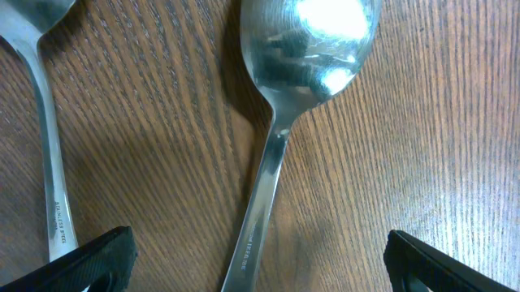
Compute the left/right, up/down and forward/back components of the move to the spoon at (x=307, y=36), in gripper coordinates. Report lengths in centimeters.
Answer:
1.4 centimeters right / 6.8 centimeters up / 1.0 centimeters forward
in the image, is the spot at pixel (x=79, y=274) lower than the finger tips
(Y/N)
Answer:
Y
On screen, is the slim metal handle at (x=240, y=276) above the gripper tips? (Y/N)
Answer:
N
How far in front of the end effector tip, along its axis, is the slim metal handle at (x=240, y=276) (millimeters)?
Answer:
20 millimeters
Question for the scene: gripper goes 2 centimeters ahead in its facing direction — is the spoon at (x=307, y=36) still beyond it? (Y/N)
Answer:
N
